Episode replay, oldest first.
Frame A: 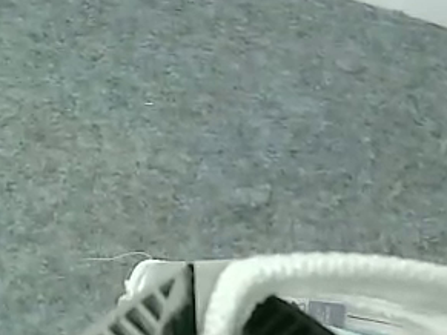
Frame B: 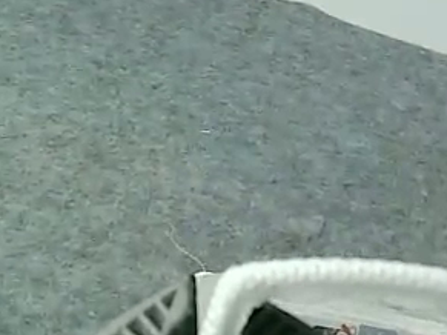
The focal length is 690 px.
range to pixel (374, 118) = 36.3 cm.
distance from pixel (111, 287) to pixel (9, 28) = 17.0 cm.
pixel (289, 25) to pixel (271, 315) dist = 30.8 cm.
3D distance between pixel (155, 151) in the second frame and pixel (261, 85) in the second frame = 7.3 cm.
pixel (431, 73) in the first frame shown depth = 38.0 cm.
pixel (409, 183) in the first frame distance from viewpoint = 33.3 cm.
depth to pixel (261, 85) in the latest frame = 37.3 cm.
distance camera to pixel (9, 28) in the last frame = 38.4 cm.
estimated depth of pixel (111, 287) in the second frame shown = 28.9 cm.
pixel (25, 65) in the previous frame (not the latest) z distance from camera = 36.0 cm.
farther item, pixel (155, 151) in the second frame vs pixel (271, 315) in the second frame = Pixel (155, 151) in the second frame.
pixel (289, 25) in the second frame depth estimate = 40.7 cm.
